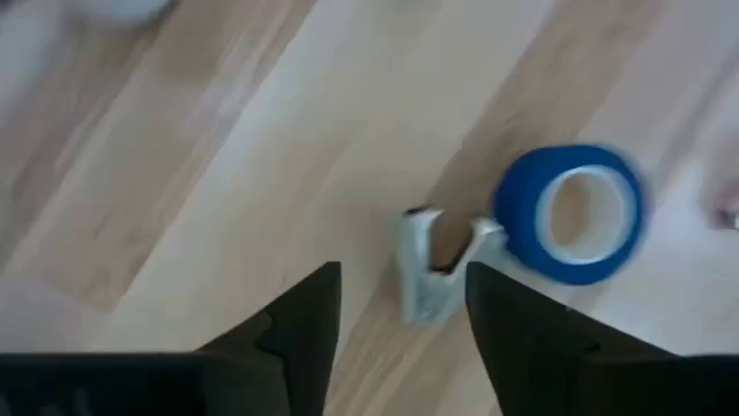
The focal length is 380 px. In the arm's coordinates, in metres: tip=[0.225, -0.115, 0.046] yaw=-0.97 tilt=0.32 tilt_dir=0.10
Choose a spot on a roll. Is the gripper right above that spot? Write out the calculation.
Roll: at (570, 213)
Going straight down, the gripper lands at: (374, 245)
Offset right in the image: about 0.094 m
Offset up in the image: about 0.014 m
Image right, in the arm's axes = (cos(yaw), sin(yaw)) = (cos(-0.97), sin(-0.97)) = (0.565, -0.825)
Image up, in the arm's axes = (-sin(yaw), cos(yaw)) = (0.825, 0.565)
Move = offset right * image right + offset up * image up = 0.094 * (0.565, -0.825) + 0.014 * (0.825, 0.565) = (0.065, -0.070) m
New position = tip + move = (0.225, -0.115) + (0.065, -0.070) = (0.290, -0.185) m
Distance to move = sqrt(0.065^2 + (-0.070)^2) = 0.096 m
Lined up (within 0.02 m)? 0.096 >= 0.02, so no
